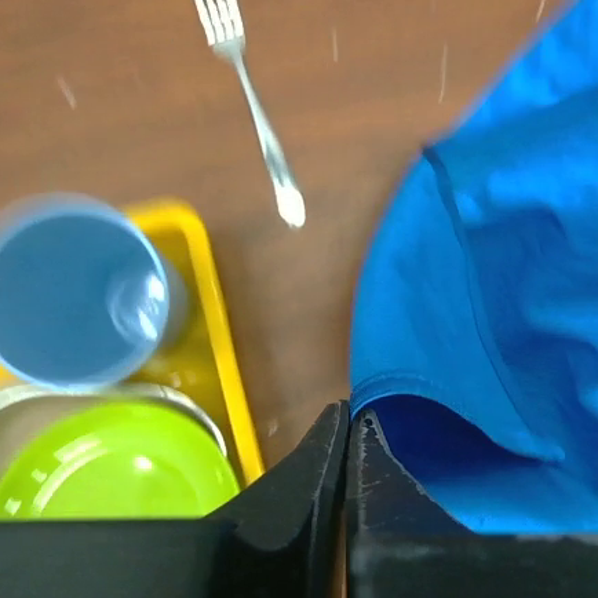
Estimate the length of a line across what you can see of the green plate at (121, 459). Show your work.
Actual size: about 12.1 cm
Edges: (14, 461), (224, 457)
Size in the image = sqrt((224 - 14)^2 + (461 - 457)^2) = 210 px
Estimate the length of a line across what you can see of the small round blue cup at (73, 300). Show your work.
Actual size: about 9.3 cm
Edges: (4, 221), (134, 371)
Size in the image = sqrt((134 - 4)^2 + (371 - 221)^2) = 198 px
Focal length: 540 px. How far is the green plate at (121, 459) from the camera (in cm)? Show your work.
Depth = focal length * actual size / size in the image = 540 * 12.1 / 210 = 31.1 cm
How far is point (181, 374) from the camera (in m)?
0.379
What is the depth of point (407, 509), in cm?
8.0
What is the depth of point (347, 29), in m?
0.401
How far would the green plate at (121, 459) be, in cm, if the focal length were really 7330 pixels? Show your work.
Depth = focal length * actual size / size in the image = 7330 * 12.1 / 210 = 422.3 cm
